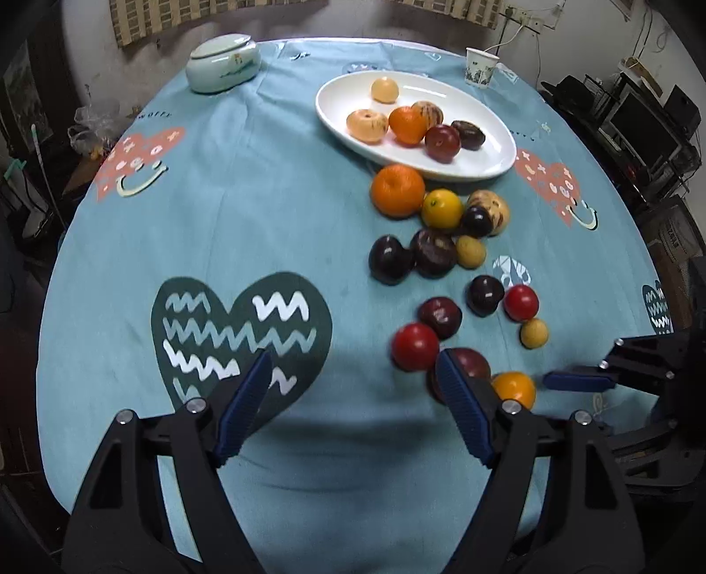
<question>Which has less clearance from the photo's bottom edge, the paper cup at (480, 66) or the red tomato at (414, 347)?</question>
<answer>the red tomato</answer>
<question>Suppose we store range-from-camera for the red tomato at (414, 347) and the paper cup at (480, 66). Which gets the minimum of the two ranges, the paper cup at (480, 66) or the red tomato at (414, 347)?</question>
<answer>the red tomato</answer>
